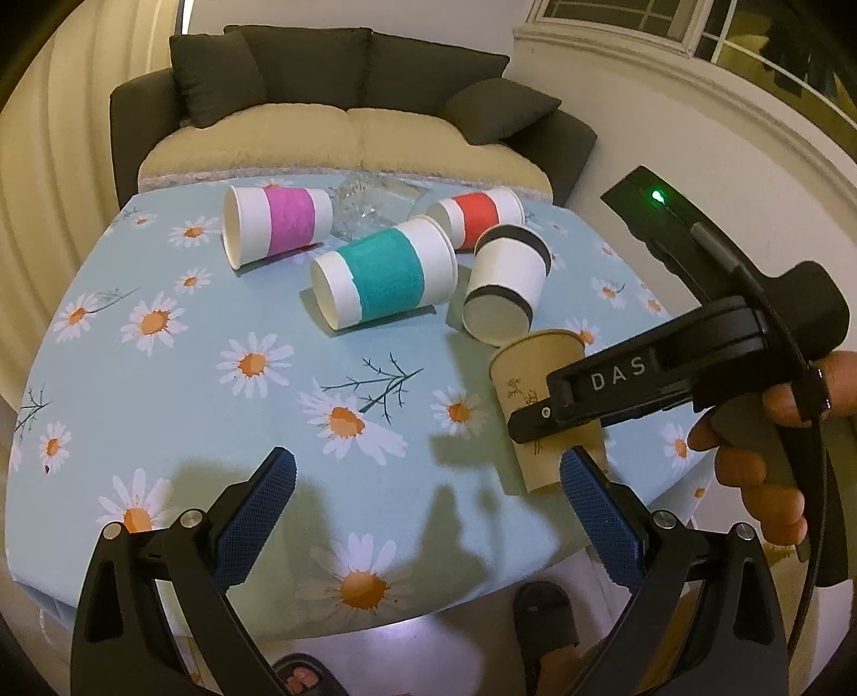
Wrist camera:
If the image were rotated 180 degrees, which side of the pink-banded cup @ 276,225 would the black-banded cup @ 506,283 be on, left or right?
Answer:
left
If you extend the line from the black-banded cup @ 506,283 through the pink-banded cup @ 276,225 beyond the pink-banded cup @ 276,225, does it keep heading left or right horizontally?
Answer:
left
